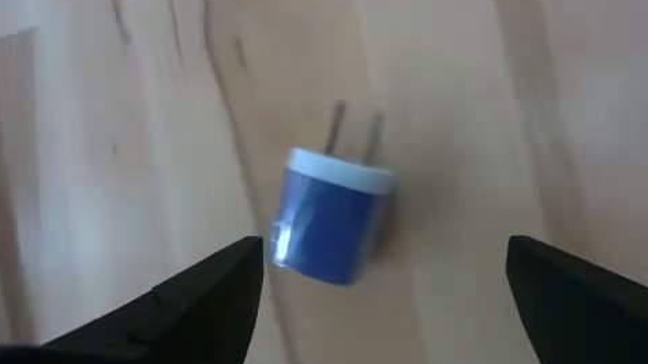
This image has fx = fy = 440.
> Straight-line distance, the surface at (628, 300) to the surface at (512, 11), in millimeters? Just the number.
93
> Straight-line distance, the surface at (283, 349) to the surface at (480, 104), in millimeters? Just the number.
105
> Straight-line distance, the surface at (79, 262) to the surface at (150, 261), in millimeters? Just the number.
34
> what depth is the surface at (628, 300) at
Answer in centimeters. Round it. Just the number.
7
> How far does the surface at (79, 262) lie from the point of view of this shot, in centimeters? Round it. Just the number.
18
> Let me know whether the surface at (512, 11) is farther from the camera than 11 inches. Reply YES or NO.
NO
